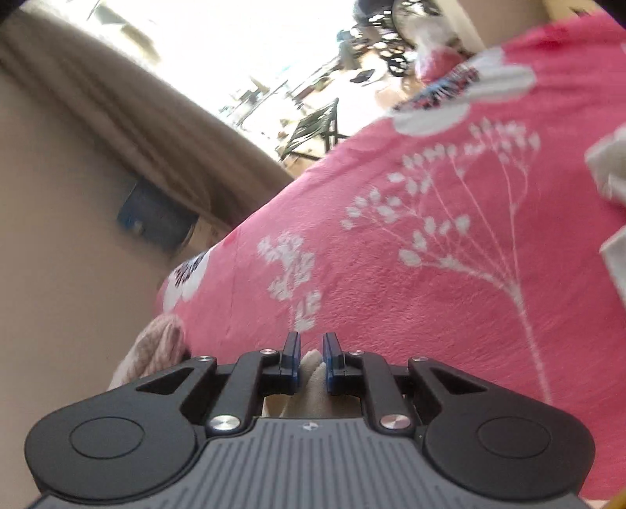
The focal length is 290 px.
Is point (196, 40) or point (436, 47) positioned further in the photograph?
point (196, 40)

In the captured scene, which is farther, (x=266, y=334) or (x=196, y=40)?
(x=196, y=40)

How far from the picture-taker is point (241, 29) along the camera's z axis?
189.4 cm

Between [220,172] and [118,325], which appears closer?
[118,325]

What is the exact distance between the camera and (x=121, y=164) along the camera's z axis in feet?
3.97

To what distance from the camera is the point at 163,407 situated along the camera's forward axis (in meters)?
0.06

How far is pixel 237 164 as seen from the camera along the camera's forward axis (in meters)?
1.32

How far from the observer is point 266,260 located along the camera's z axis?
1.226 ft

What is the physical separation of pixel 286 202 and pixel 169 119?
1.09m

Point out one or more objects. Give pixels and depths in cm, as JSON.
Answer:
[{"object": "beige curtain", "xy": [117, 117], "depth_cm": 101.3}, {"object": "pink floral sheet", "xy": [430, 234], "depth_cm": 21.7}]

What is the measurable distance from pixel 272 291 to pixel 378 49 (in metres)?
1.81

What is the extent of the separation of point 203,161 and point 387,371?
1426 mm

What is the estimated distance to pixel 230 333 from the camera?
0.36m

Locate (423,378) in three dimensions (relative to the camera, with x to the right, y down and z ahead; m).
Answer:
(0.032, 0.031, 0.075)

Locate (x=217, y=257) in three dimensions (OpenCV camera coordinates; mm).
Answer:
(-167, -22, 494)

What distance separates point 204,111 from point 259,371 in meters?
1.35

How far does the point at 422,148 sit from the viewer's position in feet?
0.87

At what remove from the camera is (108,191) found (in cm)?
123.4
